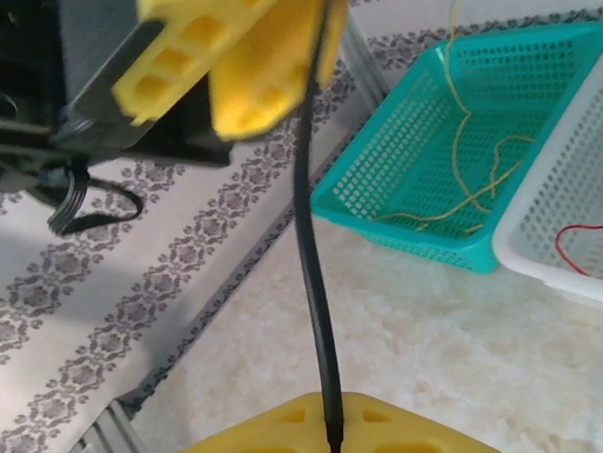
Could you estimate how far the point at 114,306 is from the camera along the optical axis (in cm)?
71.5

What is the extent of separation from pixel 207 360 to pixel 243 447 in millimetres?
647

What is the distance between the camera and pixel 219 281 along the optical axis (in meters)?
0.82

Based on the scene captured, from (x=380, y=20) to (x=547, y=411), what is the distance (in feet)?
2.17

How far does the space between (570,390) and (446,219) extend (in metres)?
0.26

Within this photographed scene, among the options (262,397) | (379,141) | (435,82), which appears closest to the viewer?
(262,397)

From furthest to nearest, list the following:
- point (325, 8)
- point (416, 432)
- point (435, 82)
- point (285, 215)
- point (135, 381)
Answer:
point (285, 215)
point (135, 381)
point (435, 82)
point (325, 8)
point (416, 432)

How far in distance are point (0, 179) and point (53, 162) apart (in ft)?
0.14

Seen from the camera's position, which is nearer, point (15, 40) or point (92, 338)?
point (15, 40)

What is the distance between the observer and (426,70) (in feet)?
2.26

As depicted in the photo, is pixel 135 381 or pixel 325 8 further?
pixel 135 381

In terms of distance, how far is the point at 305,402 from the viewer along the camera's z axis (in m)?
0.08

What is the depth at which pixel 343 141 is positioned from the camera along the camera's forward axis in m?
0.92

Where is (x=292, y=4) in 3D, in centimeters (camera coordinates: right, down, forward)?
(-0.2, -6.0, 12.7)

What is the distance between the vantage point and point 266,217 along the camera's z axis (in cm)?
85.1

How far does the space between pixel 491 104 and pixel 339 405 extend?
699 mm

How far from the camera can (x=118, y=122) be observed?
134 mm

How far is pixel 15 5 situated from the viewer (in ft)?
0.45

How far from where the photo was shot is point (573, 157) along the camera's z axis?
45.8cm

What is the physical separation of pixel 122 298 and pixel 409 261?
43.8cm

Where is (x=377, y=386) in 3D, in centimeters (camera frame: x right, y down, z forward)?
(8.4, 17.6, 50.0)

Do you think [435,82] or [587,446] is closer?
[587,446]

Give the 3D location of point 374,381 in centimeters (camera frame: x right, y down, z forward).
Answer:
(8.1, 17.3, 50.6)
